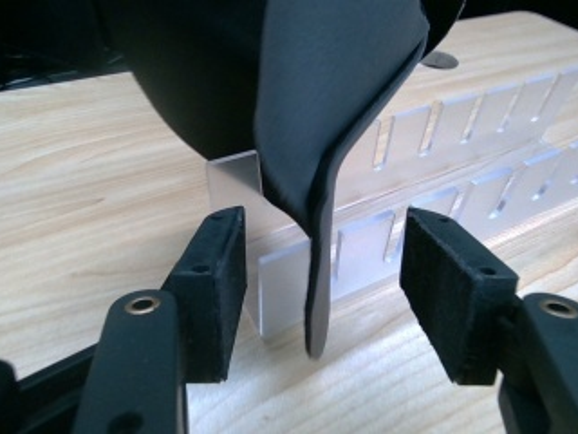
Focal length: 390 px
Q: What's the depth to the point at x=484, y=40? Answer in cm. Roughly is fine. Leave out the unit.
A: 49
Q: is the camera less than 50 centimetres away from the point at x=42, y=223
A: Yes
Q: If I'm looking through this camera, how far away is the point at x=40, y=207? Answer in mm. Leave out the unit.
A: 253
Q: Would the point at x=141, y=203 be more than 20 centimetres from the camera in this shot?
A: Yes
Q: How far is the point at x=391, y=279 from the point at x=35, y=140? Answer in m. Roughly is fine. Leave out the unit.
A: 0.28
